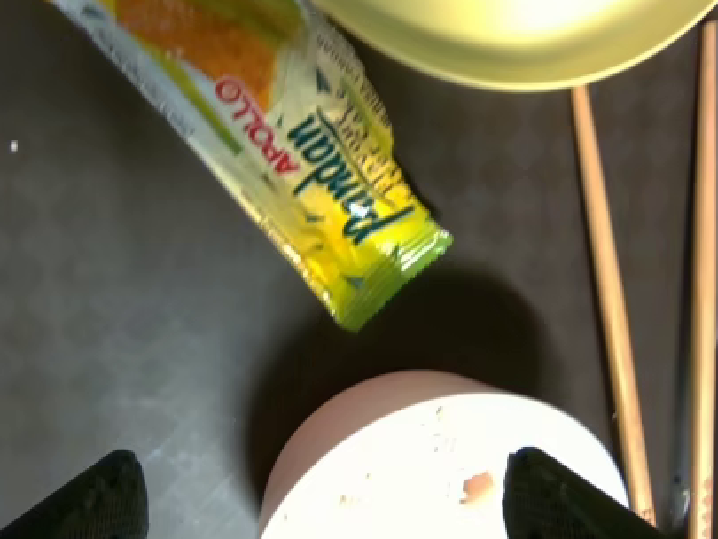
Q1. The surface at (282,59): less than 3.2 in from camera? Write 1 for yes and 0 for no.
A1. 0

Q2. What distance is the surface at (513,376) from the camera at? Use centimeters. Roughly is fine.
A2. Depth: 21 cm.

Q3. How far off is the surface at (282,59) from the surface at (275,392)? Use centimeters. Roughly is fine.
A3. Somewhere around 10 cm.

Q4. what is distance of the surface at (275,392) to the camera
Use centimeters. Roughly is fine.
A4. 19 cm from the camera.

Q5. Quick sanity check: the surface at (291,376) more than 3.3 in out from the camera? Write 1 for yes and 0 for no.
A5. 1

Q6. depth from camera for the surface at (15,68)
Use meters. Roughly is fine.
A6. 0.15 m.

